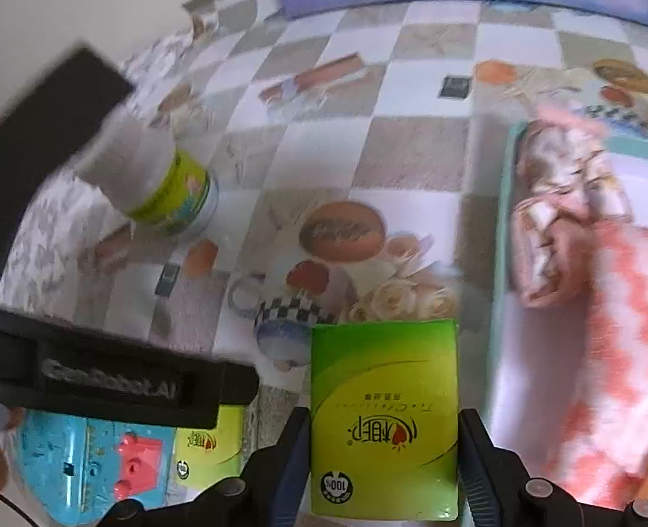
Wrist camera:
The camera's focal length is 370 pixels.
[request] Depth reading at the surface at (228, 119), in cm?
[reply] around 30.8 cm
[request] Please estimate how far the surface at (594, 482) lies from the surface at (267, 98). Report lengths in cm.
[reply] around 33.9 cm
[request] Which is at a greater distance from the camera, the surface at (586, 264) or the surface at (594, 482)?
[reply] the surface at (586, 264)
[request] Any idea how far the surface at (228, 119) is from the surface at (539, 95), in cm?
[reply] around 25.0 cm
